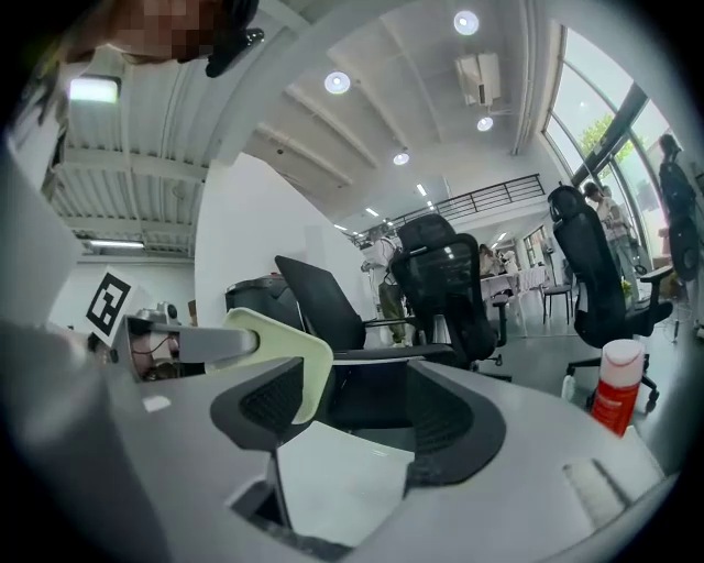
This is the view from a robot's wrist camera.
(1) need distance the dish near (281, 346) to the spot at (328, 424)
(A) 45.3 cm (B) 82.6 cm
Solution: A
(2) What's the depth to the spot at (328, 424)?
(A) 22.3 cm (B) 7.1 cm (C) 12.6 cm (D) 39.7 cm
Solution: D
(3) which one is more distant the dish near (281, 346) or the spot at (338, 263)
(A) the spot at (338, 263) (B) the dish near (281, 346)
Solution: A
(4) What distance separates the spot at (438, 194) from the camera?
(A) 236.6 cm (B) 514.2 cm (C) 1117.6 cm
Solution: B
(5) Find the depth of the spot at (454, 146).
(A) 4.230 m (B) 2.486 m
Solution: A
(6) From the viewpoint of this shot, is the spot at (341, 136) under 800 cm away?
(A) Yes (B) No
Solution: A
